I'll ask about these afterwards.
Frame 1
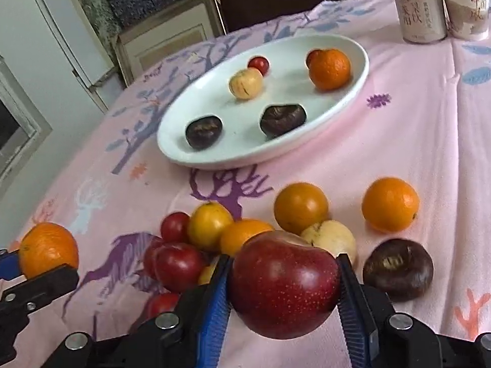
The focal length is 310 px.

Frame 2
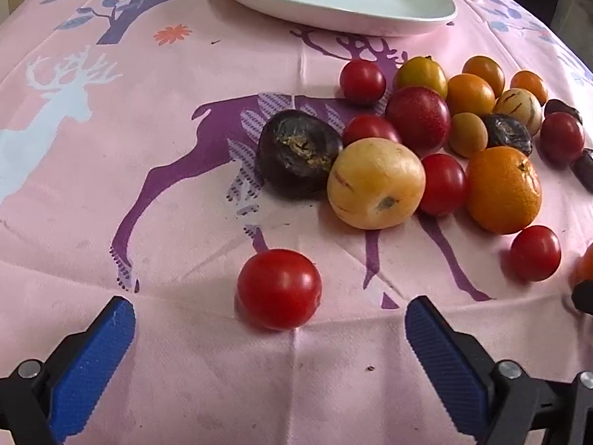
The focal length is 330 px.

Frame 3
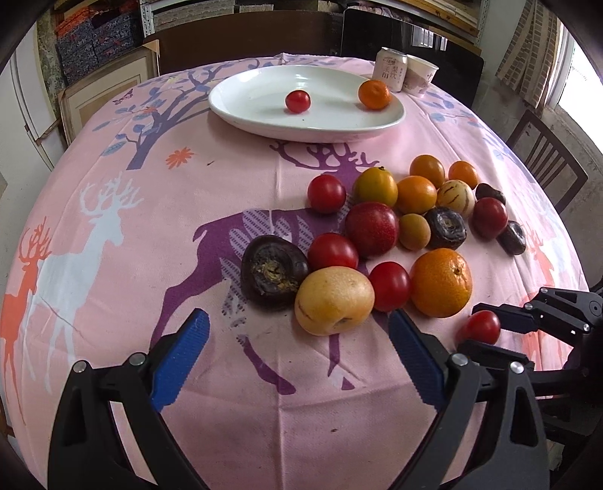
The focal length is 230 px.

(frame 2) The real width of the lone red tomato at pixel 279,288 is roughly 31 mm.
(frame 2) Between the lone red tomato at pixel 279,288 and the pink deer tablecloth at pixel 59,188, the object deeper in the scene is the pink deer tablecloth.
